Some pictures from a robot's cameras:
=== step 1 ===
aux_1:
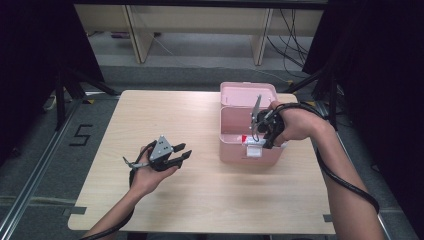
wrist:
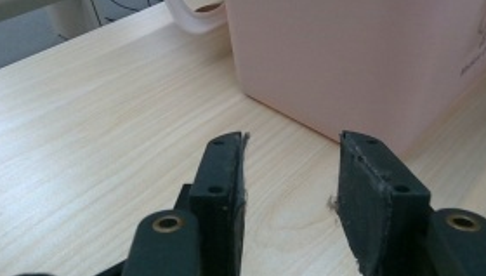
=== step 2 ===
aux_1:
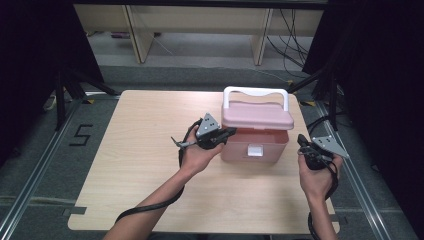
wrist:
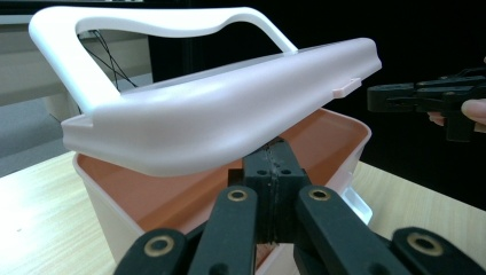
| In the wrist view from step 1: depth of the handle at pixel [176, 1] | 32.1 cm |
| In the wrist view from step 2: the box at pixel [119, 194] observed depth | 21.9 cm |
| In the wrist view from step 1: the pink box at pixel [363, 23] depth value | 18.3 cm |
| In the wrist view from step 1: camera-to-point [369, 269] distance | 8.1 cm |
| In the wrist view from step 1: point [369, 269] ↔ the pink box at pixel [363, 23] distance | 13.7 cm |
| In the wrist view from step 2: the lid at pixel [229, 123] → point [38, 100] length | 236.2 cm |
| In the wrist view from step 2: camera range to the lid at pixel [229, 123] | 8.4 cm |
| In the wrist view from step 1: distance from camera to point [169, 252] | 6.3 cm |
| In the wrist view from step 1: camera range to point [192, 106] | 30.3 cm |
